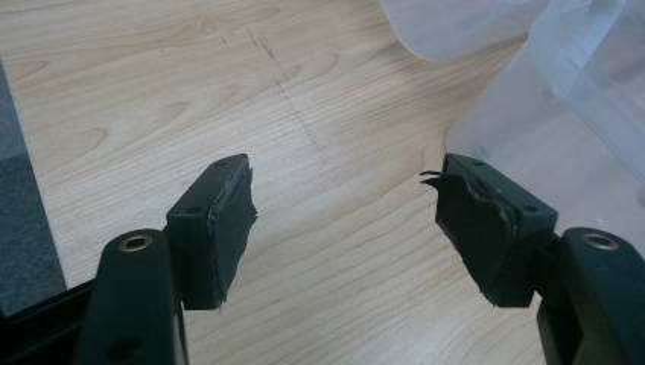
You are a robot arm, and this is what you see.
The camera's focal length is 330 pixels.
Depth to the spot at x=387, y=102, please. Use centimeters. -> About 24.1 centimeters
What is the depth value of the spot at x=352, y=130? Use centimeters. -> About 22.7 centimeters
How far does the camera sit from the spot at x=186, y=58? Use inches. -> About 9.0 inches
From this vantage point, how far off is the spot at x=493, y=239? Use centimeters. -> About 8.0 centimeters
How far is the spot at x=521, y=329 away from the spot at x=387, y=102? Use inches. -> About 6.6 inches
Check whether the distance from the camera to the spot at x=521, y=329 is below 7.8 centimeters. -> No
